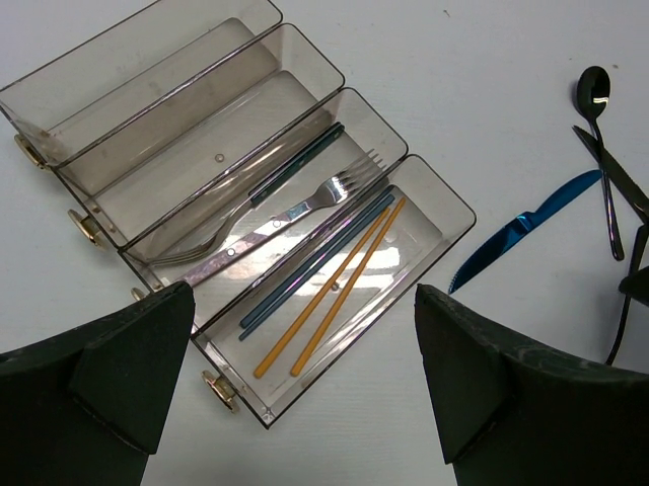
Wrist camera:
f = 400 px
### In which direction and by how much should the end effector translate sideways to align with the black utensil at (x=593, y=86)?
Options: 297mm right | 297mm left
297mm right

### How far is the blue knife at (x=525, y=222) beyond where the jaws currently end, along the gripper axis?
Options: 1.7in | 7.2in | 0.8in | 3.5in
7.2in

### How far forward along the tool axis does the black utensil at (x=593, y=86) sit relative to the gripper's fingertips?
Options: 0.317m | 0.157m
0.317m

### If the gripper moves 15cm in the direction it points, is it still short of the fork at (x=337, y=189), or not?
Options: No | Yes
Yes

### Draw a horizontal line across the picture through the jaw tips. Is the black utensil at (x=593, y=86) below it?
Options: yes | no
no

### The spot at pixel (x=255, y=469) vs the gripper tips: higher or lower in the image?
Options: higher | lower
lower

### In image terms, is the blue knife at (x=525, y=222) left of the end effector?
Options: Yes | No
No

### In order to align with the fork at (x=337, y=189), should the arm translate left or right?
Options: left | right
right

